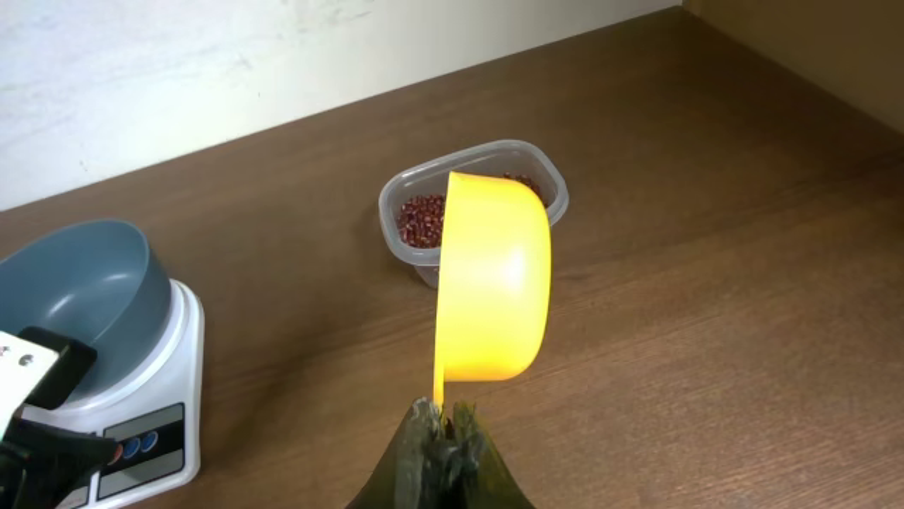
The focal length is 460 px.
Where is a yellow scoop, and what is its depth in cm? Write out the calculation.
Position in the image: (495, 262)
Opposite edges: (486, 380), (502, 180)
Span in the image = sqrt((502 - 486)^2 + (380 - 180)^2) = 201 px
Physical span: about 4.5 cm
Depth = focal length * physical span / span in the image = 460 * 4.5 / 201 = 10.3 cm
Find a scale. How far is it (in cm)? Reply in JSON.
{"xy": [143, 414], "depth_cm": 37.5}
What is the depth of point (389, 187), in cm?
42.5
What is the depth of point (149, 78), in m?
0.581
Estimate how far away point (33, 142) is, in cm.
59.4
